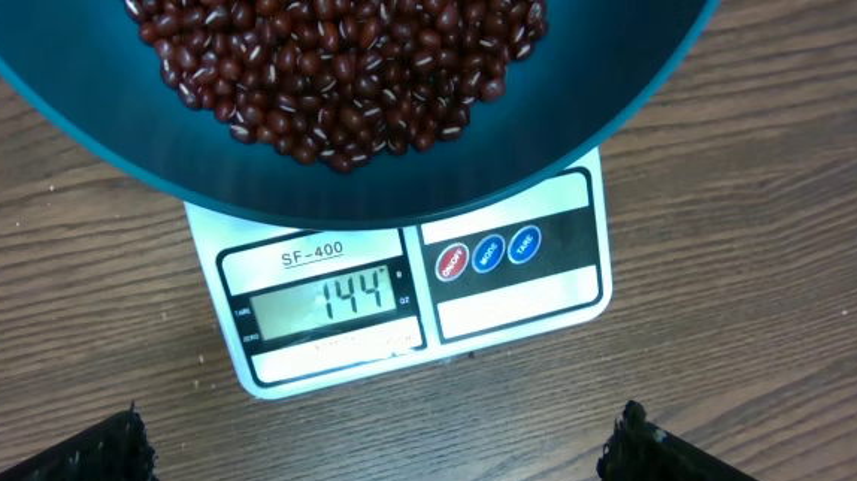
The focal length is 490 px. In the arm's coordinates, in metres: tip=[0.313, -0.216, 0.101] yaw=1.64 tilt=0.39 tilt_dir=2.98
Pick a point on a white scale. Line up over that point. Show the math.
White scale: at (348, 305)
Where the gripper would land: (364, 338)
Offset right in the picture ≈ -0.006 m
Offset up in the picture ≈ 0.012 m
Picture right, in the arm's axes = (cos(yaw), sin(yaw)) = (cos(1.64), sin(1.64)) = (-0.069, 0.998)
Picture up, in the arm's axes = (-sin(yaw), cos(yaw)) = (-0.998, -0.069)
Move = offset right × picture right + offset up × picture up = -0.006 × (-0.069, 0.998) + 0.012 × (-0.998, -0.069) = (-0.012, -0.007) m
Goal = tip + move = (0.313, -0.216) + (-0.012, -0.007) = (0.301, -0.223) m
Length of the move = √((-0.012)² + (-0.007)²) = 0.014 m
Lined up before moving (within 0.02 m)? 0.014 < 0.02, so yes
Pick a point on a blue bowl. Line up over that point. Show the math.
Blue bowl: at (63, 45)
Where the gripper would land: (364, 338)
Offset right in the picture ≈ -0.071 m
Offset up in the picture ≈ 0.083 m
Picture right, in the arm's axes = (cos(yaw), sin(yaw)) = (cos(1.64), sin(1.64)) = (-0.069, 0.998)
Picture up, in the arm's axes = (-sin(yaw), cos(yaw)) = (-0.998, -0.069)
Move = offset right × picture right + offset up × picture up = -0.071 × (-0.069, 0.998) + 0.083 × (-0.998, -0.069) = (-0.078, -0.077) m
Goal = tip + move = (0.313, -0.216) + (-0.078, -0.077) = (0.235, -0.293) m
Length of the move = √((-0.078)² + (-0.077)²) = 0.110 m
Lined up before moving (within 0.02 m)? 0.110 ≥ 0.02, so no
